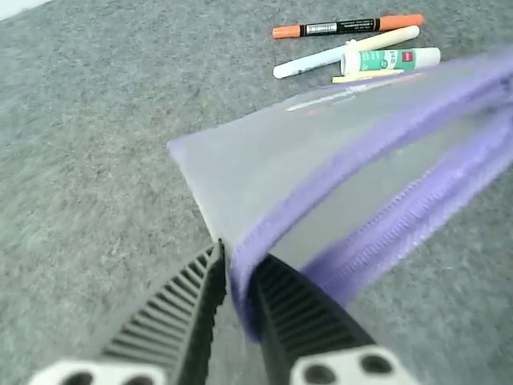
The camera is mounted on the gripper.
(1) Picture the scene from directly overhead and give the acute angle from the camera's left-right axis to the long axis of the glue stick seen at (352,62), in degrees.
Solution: 1
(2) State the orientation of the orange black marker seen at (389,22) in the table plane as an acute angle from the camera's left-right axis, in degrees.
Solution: 3
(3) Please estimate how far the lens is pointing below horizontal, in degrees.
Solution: 67
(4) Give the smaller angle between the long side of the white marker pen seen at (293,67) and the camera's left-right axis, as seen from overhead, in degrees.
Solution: 19
